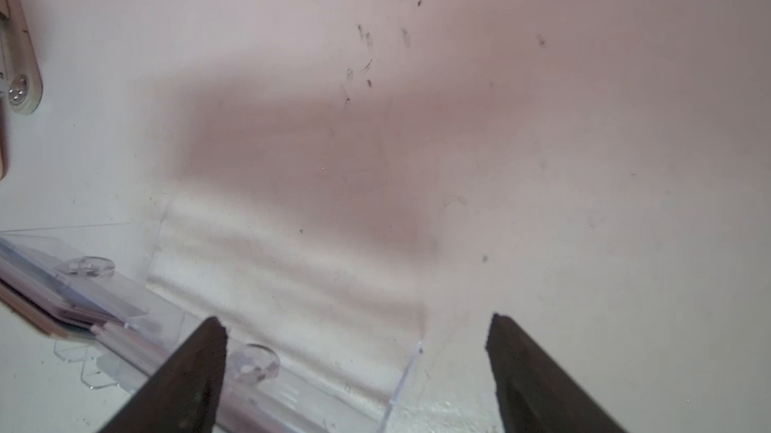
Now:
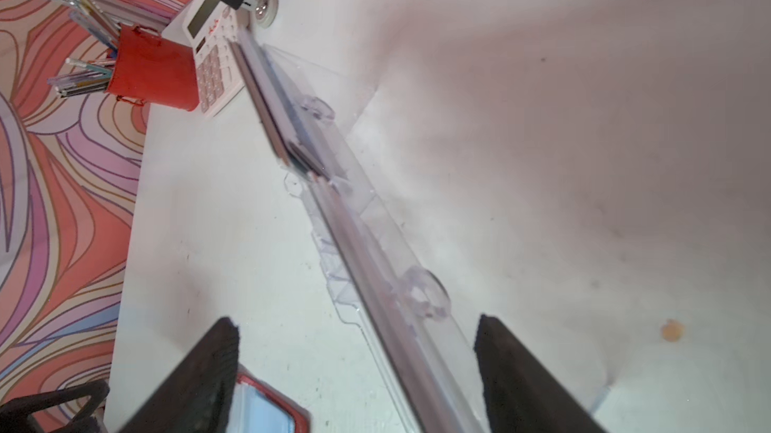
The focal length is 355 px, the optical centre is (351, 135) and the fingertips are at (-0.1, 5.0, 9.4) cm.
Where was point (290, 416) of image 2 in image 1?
out of view
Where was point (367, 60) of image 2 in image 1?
[155, 191]
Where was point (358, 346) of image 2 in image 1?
out of view
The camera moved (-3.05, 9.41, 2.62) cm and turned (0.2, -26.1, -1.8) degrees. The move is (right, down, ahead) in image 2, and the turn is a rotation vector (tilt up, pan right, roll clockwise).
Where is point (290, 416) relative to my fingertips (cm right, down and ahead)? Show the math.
Match in image 1: out of view, so can't triangulate
Depth by eye ≈ 26.9 cm
Right of the camera ≈ -4.5 cm
Down from the camera ≈ 20.0 cm
From the fingertips = (right, down, depth) - fingertips = (-4.5, 20.0, 26.9) - (-0.1, 5.0, 9.4) = (-4.4, 15.0, 17.5) cm
Between the fingers? no
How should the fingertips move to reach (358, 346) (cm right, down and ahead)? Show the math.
Match in image 1: out of view, so can't triangulate
Depth by eye ≈ 24.1 cm
Right of the camera ≈ 0.5 cm
Down from the camera ≈ 13.4 cm
From the fingertips = (right, down, depth) - fingertips = (0.5, 13.4, 24.1) - (-0.1, 5.0, 9.4) = (0.6, 8.4, 14.7) cm
Between the fingers? no
